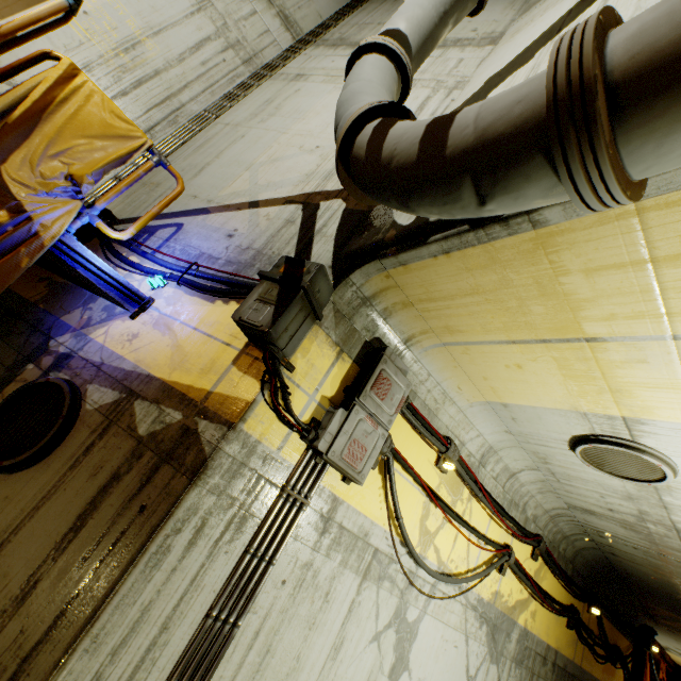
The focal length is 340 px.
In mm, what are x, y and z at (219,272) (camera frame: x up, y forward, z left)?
(720, 3631, 1288)

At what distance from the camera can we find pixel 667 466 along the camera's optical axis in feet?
10.3

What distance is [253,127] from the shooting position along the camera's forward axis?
17.8 ft

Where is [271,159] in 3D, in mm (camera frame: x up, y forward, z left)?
(2543, 4773, 962)

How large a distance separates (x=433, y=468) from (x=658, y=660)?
514 inches

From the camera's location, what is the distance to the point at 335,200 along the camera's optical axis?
4.00m

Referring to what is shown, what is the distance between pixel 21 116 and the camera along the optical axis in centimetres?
304

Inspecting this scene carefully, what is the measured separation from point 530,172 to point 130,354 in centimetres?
339

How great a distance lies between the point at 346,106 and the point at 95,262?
268 centimetres

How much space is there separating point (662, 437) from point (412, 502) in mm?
2369

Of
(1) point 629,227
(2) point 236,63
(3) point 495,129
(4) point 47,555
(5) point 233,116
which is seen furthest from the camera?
(2) point 236,63

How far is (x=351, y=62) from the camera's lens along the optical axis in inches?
125

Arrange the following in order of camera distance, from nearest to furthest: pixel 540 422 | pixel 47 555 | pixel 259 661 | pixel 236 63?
pixel 47 555
pixel 259 661
pixel 540 422
pixel 236 63

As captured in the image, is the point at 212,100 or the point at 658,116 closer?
the point at 658,116

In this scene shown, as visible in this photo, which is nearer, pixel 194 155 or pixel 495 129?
pixel 495 129

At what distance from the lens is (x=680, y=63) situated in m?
0.94

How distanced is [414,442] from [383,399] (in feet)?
2.92

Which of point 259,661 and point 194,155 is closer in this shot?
point 259,661

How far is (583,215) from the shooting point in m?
1.88

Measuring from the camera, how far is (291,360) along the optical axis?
2.93 meters

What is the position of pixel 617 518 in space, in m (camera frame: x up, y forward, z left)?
(-2.48, 4.74, -3.86)

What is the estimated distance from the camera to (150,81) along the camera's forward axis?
17.9 feet

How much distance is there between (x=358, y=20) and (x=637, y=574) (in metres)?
12.4
